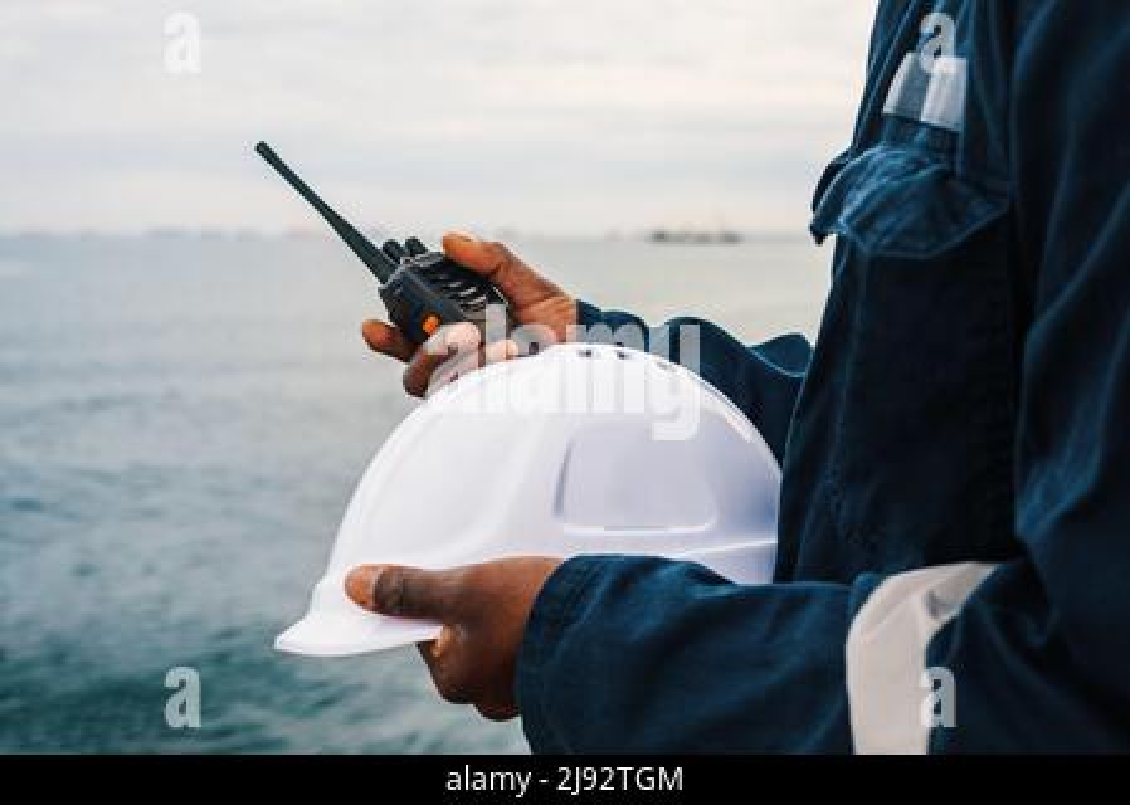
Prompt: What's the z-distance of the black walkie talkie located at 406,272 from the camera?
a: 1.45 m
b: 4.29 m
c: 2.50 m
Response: a

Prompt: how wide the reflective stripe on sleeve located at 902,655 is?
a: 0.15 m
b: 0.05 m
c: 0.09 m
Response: b

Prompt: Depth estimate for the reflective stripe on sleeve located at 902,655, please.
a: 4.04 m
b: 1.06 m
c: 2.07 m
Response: b

